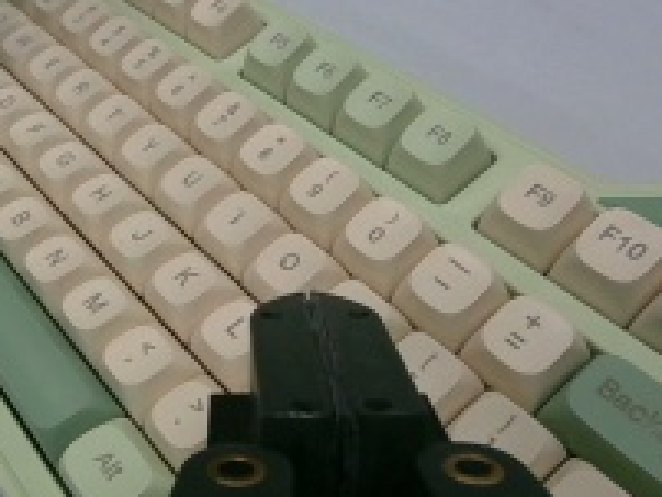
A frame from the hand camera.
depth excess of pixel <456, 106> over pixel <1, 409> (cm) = 4.1
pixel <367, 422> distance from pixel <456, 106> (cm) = 12.6
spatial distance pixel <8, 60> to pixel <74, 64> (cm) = 2.8
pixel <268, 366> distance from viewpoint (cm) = 8.4
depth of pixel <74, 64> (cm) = 21.4
